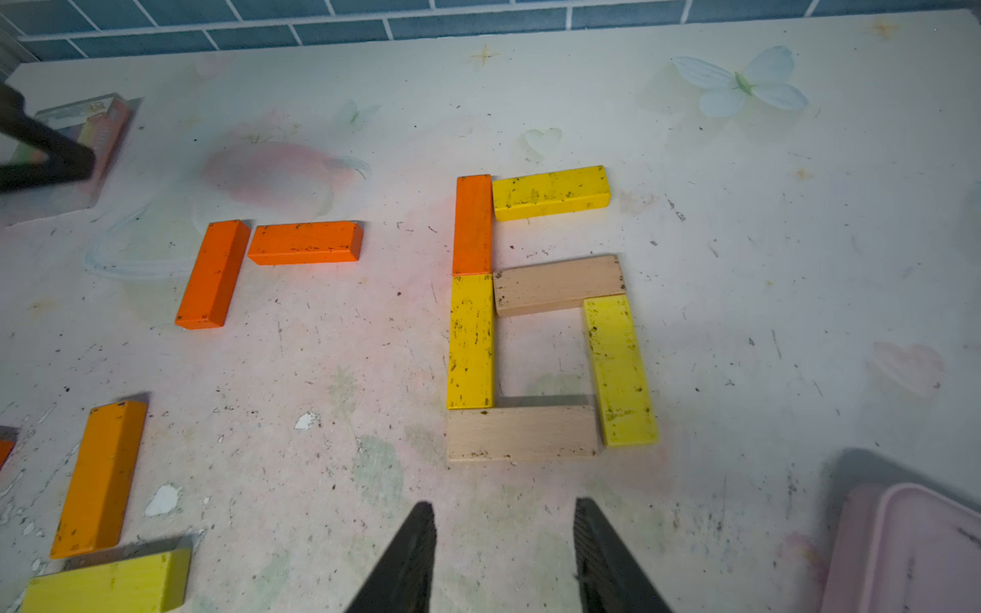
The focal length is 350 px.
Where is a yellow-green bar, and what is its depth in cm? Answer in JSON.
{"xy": [471, 311], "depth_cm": 24.1}
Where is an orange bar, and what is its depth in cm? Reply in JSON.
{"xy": [325, 241], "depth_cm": 28.1}
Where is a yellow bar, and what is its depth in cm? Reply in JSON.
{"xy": [614, 352], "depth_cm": 22.0}
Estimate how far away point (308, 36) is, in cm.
43.6
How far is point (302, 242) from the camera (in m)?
0.28
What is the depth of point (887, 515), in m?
0.17
